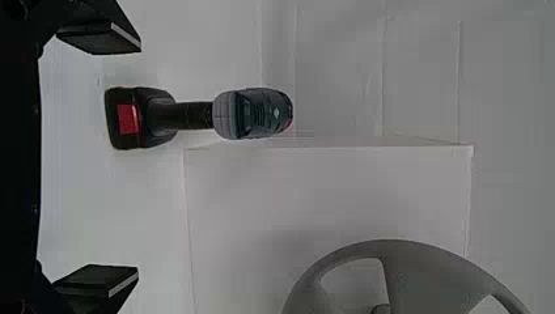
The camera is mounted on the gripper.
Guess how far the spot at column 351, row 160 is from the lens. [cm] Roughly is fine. The spot at column 351, row 160 sits about 39 centimetres away.
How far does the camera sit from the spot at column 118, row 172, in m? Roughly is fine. It's about 0.30 metres away.
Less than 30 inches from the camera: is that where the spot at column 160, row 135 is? yep
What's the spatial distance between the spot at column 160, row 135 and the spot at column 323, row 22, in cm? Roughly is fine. It's about 81 centimetres.
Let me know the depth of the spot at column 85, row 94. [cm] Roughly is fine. 26 centimetres or so.
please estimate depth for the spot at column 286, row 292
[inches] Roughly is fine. 17 inches from the camera.
